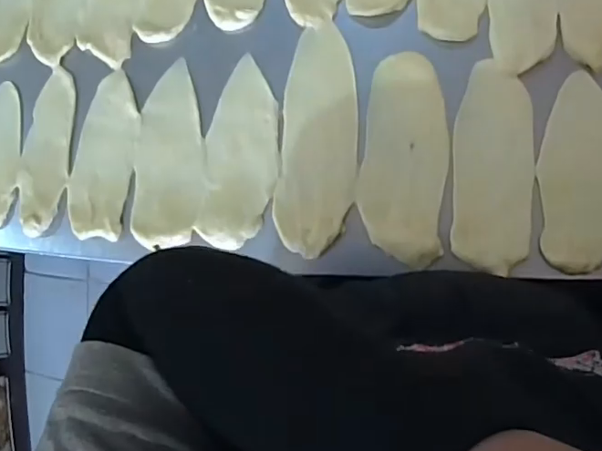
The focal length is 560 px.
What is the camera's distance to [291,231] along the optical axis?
0.512m

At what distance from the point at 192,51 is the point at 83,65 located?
0.130 metres

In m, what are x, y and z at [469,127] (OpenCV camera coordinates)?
(0.153, -0.089, 0.490)

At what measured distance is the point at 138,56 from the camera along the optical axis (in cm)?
55.6

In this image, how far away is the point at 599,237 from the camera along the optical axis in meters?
0.458

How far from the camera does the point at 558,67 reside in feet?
1.552

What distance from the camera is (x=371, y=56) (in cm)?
51.0

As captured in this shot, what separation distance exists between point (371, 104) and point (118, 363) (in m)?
0.367

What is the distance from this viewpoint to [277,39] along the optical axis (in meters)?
0.528

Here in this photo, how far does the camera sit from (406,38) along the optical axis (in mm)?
504

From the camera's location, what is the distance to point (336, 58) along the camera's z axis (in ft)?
1.700

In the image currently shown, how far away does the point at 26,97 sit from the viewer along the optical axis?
57.6 cm

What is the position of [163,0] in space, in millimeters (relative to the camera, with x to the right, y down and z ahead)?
(-150, -234, 548)

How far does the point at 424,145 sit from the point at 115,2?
1.207ft

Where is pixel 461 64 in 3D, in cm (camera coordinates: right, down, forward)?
(14.9, -14.9, 49.4)
